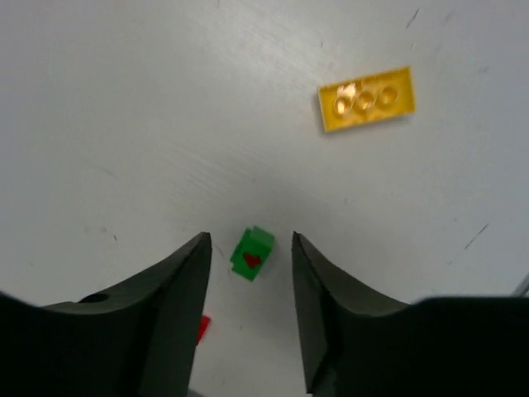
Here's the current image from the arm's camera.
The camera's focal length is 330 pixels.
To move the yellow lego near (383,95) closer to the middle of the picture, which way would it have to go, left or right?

left

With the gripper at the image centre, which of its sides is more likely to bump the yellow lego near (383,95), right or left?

right

